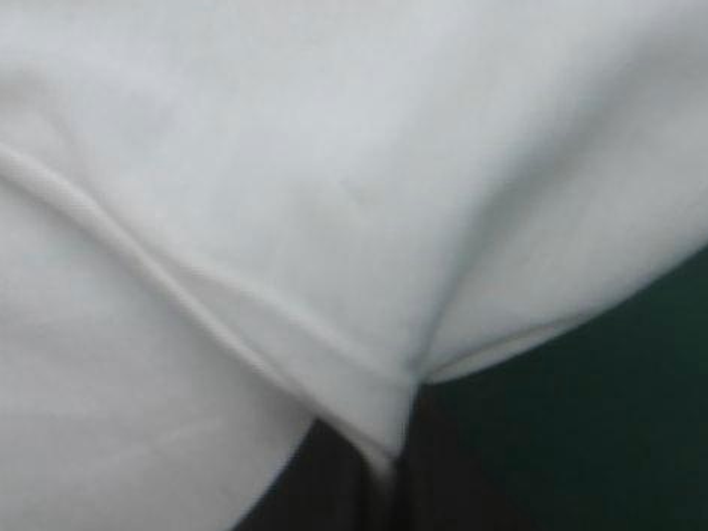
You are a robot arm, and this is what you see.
<question>Determine whether the surface at 458,468 is located at a distance greater than 7 inches from the camera.</question>
<answer>no</answer>
<question>Okay, the surface at 489,181 versus the surface at 455,495: which one's closer to the camera?</question>
<answer>the surface at 455,495</answer>
<question>The surface at 489,181 is how far from the surface at 80,447?</question>
<answer>roughly 3.0 inches</answer>
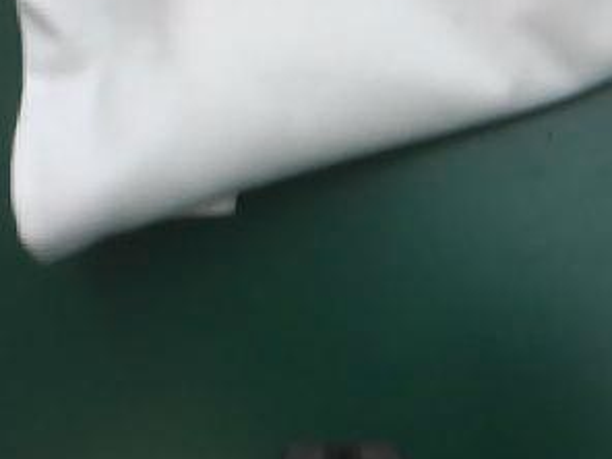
<question>Determine whether the surface at 304,352 is located at a distance greater than 5 inches from the camera.</question>
<answer>yes</answer>
<question>The surface at 125,32 is how far from the surface at 143,426?</question>
<answer>roughly 4.7 inches</answer>
